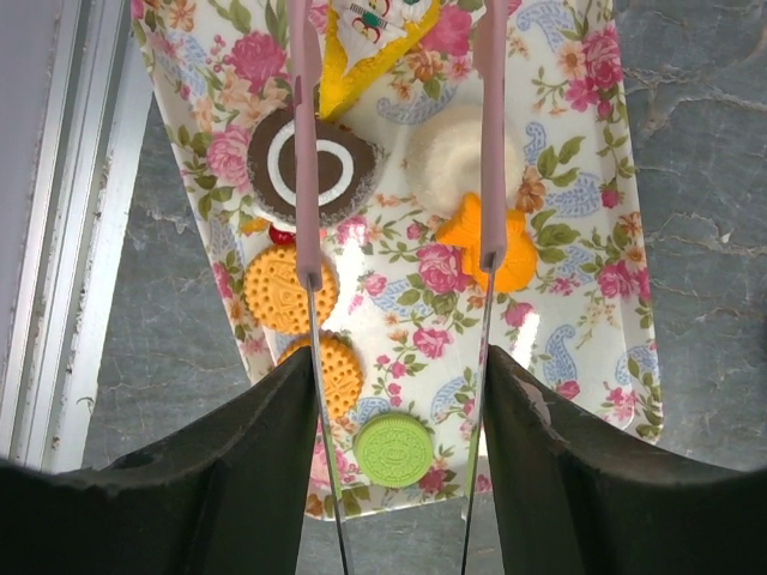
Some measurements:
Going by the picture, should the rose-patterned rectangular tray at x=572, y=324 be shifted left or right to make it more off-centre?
Right
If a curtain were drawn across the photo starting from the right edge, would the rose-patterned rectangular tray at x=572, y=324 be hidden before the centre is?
Yes
